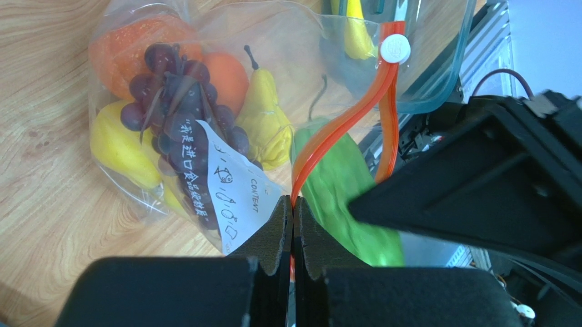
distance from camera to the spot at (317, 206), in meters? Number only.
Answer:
0.149
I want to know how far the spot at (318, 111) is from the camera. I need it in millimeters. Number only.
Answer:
402
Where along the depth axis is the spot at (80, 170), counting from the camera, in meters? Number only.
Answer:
0.273
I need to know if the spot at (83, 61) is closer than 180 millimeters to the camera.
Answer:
Nope
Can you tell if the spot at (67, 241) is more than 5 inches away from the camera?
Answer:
Yep
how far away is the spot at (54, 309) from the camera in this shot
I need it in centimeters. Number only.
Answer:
29.1
